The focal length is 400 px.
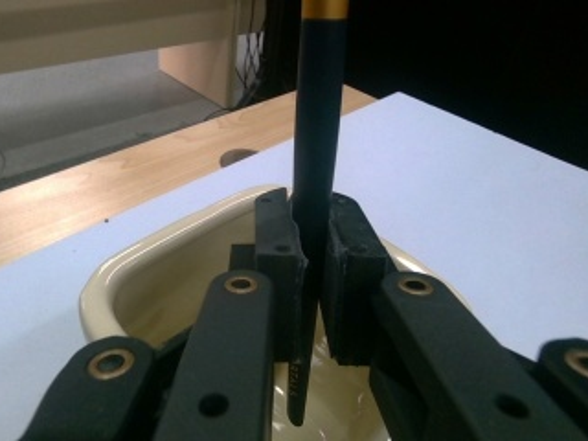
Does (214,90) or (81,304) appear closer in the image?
(81,304)

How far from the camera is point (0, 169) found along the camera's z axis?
131.4cm

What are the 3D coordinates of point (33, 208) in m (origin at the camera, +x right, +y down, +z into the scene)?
(-0.197, -0.009, 0.287)

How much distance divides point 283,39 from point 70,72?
1.26 meters

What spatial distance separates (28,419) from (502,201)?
367 mm

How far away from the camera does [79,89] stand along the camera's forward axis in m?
1.81

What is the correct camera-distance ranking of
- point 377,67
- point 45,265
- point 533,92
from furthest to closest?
point 377,67 > point 533,92 > point 45,265

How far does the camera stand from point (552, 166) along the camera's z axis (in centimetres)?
41.7

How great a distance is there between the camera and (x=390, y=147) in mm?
400

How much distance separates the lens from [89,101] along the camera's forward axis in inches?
68.57

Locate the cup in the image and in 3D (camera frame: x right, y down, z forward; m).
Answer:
(149, 276), at (-0.041, 0.016, 0.111)

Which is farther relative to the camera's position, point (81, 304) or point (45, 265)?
point (45, 265)

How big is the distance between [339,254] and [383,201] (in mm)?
257

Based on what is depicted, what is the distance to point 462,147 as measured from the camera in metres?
0.42

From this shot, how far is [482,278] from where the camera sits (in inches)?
11.04

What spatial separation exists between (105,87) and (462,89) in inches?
63.80

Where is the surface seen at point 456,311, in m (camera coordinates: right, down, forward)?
(0.027, 0.015, 0.069)

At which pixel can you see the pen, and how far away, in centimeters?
[316, 157], 8.6 centimeters

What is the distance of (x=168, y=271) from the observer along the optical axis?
0.386 feet
